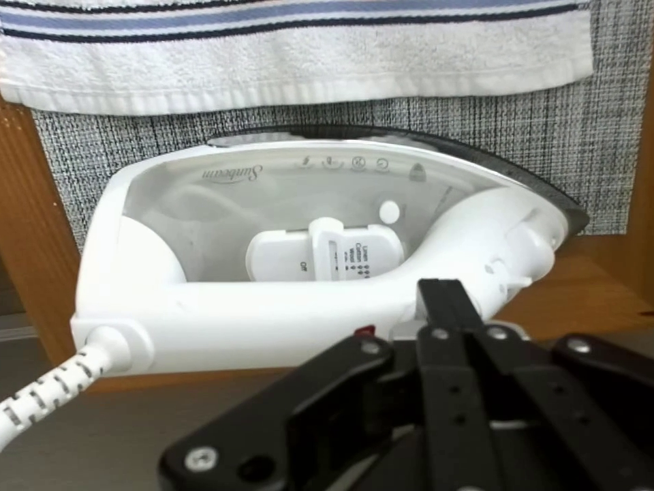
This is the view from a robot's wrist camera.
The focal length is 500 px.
- How far apart are the surface at [485, 68] and the white iron at [242, 324] in real space, point to point?
- ~177 mm
- Say the depth of the white iron at [242, 324].
- Looks like 181 mm.
- closer one? the surface at [56, 20] / the surface at [11, 256]
- The surface at [56, 20], by the look of it.
- Identify whichever of the surface at [587, 412] and the surface at [261, 208] lies farther from the camera.
- It's the surface at [261, 208].
